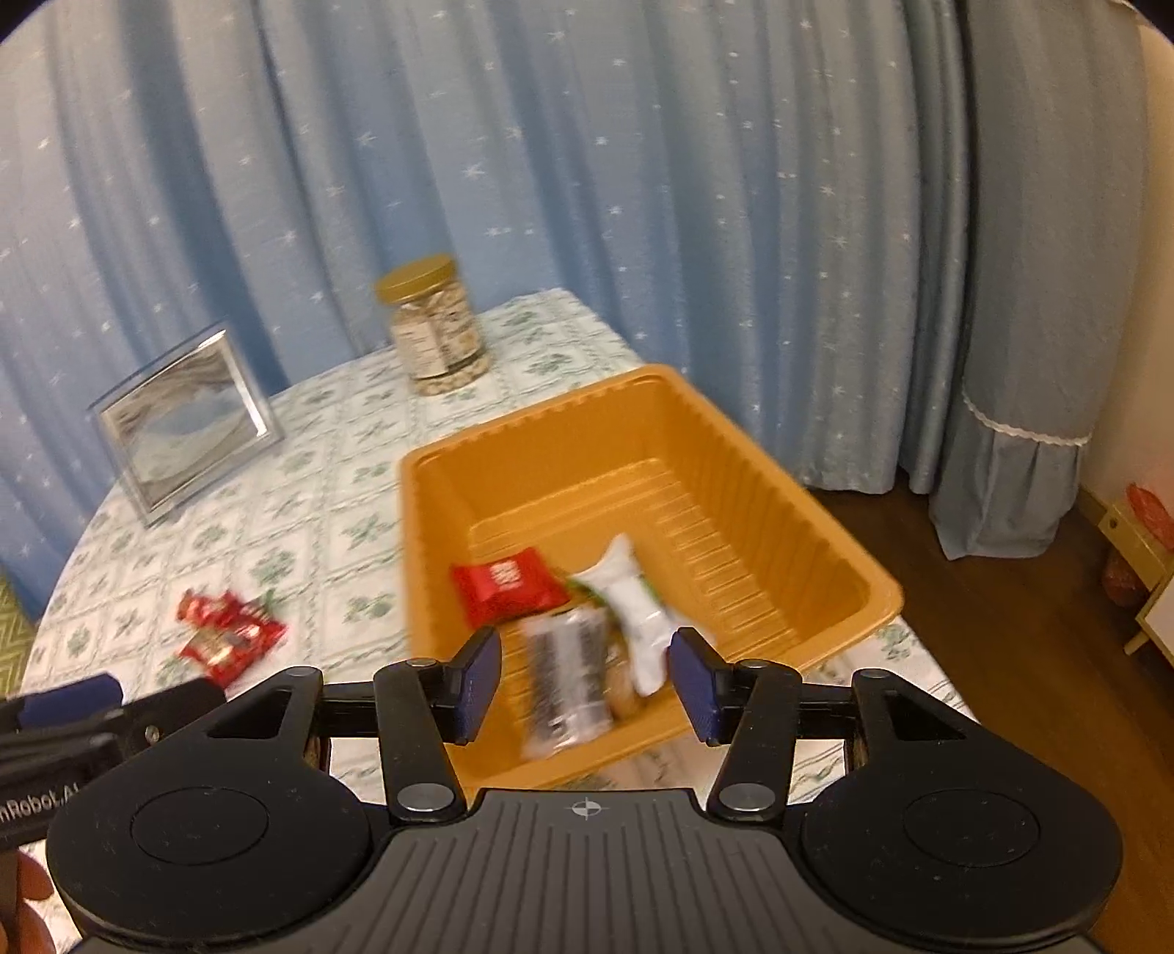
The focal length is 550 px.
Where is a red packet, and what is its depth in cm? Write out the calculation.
Location: (507, 584)
Edges: (504, 558), (519, 619)
Apparent size = sqrt((519 - 504)**2 + (619 - 558)**2) = 63 px
Physical size ~ 3.8 cm
Distance = focal length * physical size / apparent size = 550 * 3.8 / 63 = 33.2 cm
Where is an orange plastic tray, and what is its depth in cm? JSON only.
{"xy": [830, 544], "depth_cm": 24.1}
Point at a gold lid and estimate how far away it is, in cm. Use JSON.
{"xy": [417, 279], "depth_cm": 52.0}
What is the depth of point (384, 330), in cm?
78.9
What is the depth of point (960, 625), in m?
1.020
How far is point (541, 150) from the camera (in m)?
0.703
